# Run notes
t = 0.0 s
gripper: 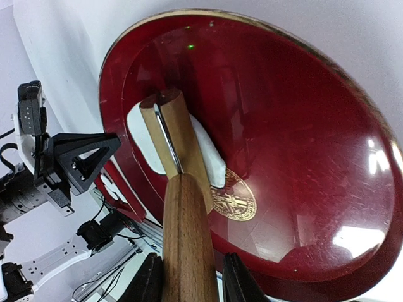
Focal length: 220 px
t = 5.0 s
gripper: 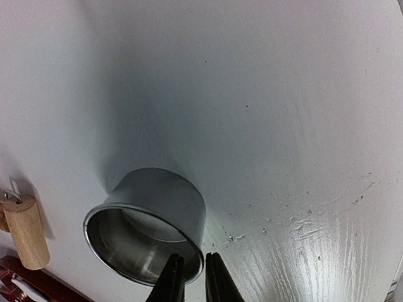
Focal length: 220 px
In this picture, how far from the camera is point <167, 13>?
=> Approximately 8 cm
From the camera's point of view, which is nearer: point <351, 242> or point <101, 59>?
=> Point <101, 59>
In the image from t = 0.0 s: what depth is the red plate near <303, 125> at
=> Approximately 11 cm
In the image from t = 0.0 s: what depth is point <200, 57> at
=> Approximately 12 cm
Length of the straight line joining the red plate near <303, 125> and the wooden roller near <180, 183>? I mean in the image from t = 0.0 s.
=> Approximately 8 cm
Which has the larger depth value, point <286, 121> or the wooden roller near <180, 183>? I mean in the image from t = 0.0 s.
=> The wooden roller near <180, 183>
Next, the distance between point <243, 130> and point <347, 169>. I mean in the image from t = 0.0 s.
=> Approximately 7 cm
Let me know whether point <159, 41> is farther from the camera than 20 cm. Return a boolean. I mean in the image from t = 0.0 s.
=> False
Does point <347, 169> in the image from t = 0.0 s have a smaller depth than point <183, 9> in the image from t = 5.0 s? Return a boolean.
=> False
